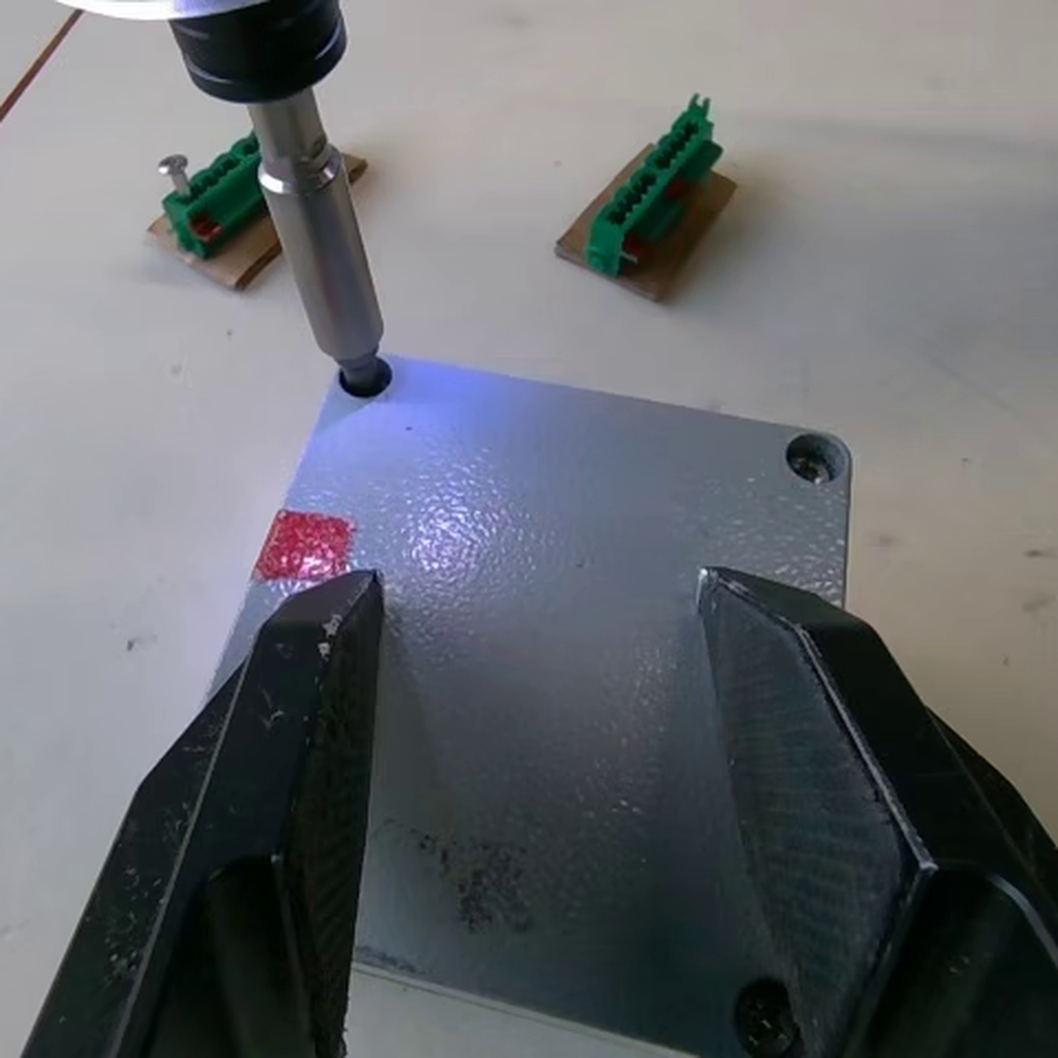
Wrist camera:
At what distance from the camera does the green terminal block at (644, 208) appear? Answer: Around 191 mm.
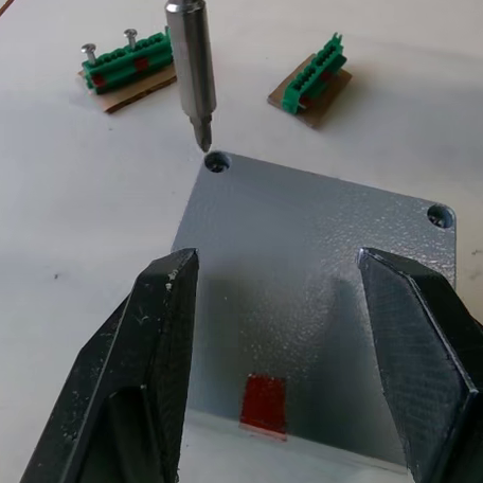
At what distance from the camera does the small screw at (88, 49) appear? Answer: Around 191 mm.
